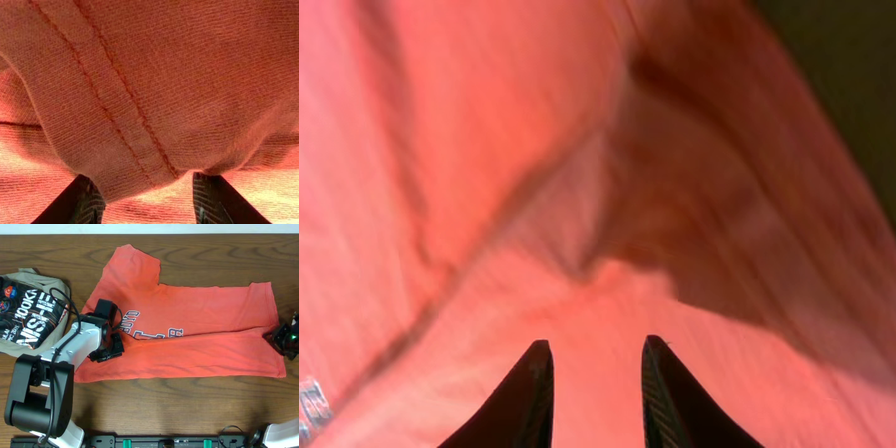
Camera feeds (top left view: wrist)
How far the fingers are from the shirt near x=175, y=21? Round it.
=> 5 cm
